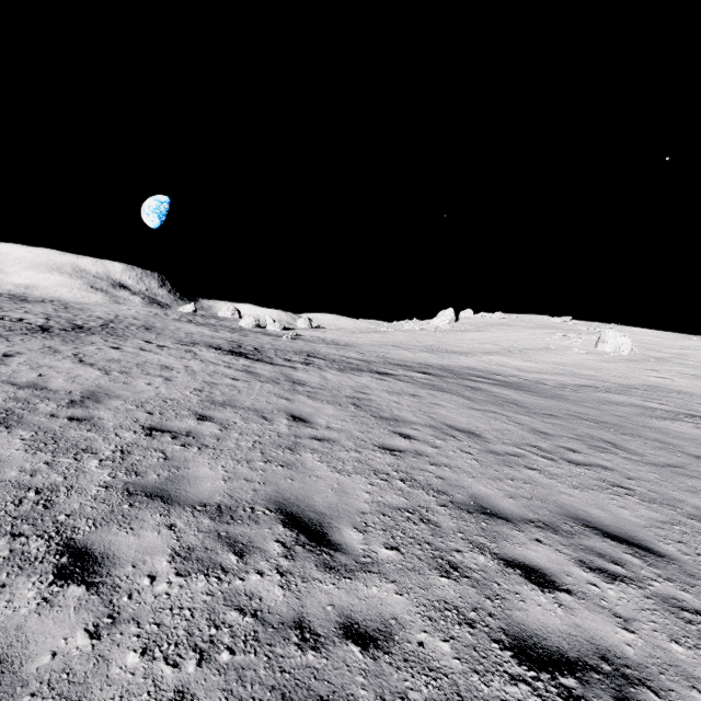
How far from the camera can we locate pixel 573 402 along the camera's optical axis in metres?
15.3

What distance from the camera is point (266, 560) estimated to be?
10.5 ft

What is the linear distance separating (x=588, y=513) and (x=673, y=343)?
4650 centimetres

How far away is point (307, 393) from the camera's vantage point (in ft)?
33.9

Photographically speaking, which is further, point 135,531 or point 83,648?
point 135,531

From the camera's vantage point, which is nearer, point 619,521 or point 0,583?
point 0,583

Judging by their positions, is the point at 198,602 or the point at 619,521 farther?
the point at 619,521

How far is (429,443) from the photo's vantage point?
289 inches

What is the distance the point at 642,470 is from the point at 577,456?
3.98 feet

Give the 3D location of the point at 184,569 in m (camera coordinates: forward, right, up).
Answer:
(2.93, -1.39, -1.83)

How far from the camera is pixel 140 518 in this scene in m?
3.50

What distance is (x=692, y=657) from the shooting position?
2.80 m

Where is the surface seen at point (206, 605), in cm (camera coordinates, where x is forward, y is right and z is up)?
(261, -107, -190)

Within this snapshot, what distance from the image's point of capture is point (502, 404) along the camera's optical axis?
12859 mm

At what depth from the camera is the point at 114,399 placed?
23.7 ft

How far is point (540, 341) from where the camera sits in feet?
133

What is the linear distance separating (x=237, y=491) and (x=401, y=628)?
8.03 feet

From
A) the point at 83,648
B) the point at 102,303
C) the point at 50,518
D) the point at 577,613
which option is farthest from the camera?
the point at 102,303

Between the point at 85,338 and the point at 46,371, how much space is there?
775 centimetres

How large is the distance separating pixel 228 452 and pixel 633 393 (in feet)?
75.8

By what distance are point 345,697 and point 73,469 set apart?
4.00 meters

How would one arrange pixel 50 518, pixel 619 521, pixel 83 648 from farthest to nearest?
pixel 619 521 → pixel 50 518 → pixel 83 648

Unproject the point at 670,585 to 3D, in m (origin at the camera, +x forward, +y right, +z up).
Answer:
(3.70, 3.38, -2.48)
